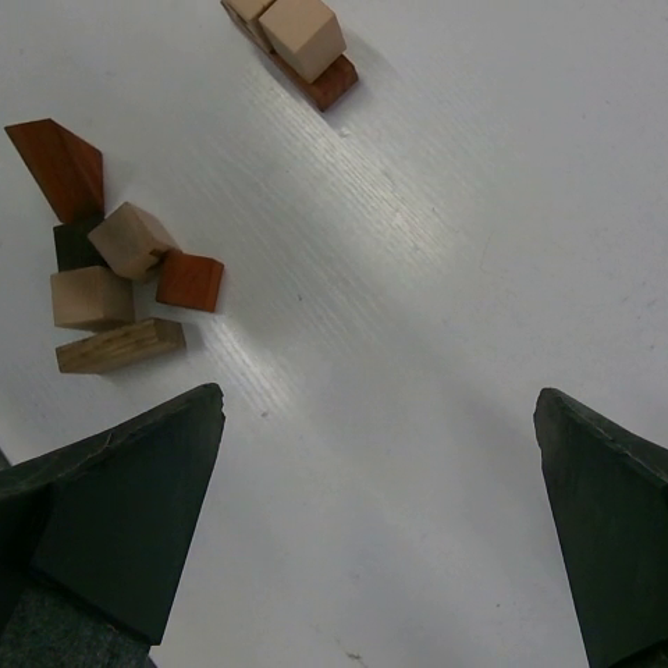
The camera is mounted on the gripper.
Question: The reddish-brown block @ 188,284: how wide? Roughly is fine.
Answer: 3 cm

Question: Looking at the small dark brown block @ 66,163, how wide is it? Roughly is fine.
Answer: 4 cm

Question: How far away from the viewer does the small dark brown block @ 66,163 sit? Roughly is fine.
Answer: 31 cm

